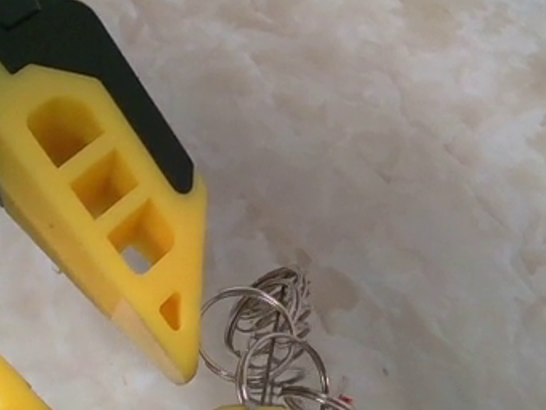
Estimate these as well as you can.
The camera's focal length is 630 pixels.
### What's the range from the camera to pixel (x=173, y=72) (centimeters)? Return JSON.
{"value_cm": 37.9}

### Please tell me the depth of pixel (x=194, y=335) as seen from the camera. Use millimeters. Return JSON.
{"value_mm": 117}

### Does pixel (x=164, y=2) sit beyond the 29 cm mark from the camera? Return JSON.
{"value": true}

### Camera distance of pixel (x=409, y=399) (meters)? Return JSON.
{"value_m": 0.284}

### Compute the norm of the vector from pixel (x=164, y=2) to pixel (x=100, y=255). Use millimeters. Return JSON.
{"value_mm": 339}

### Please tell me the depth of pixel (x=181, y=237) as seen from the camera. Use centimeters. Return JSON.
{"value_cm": 11.6}

